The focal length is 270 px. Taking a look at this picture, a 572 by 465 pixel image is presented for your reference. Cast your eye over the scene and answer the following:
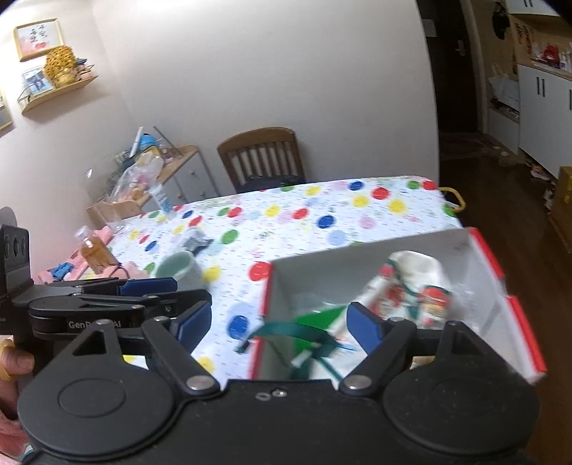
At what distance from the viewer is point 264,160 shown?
135.6 cm

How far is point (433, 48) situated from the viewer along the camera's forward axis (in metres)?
1.782

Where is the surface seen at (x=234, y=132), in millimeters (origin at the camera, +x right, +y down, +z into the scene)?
(-243, -579, 1288)

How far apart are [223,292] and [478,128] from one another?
317.4 cm

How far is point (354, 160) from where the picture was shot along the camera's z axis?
128.2cm

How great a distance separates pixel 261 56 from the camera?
3.315 feet

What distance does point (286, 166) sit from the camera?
131.5 cm

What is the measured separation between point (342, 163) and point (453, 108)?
6.603ft

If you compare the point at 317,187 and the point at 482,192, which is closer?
the point at 317,187

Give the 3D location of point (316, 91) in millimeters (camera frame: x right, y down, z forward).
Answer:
(167, -709, 1091)

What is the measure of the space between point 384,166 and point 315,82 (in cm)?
55.2

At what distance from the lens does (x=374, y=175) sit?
4.311 feet

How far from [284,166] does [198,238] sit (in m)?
0.853

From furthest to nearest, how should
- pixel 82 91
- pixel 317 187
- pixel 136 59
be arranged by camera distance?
1. pixel 136 59
2. pixel 82 91
3. pixel 317 187

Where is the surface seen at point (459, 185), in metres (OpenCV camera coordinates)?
(1.372, -0.453, 1.680)

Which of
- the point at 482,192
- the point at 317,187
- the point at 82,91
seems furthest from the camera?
the point at 482,192

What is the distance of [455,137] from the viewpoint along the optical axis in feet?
7.241

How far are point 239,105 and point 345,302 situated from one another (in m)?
1.160

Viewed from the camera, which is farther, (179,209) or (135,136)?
(135,136)

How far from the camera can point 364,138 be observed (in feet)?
3.935

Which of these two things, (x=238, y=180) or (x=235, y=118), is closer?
(x=235, y=118)

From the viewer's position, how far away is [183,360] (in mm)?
64

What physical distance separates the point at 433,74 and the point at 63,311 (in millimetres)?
3038
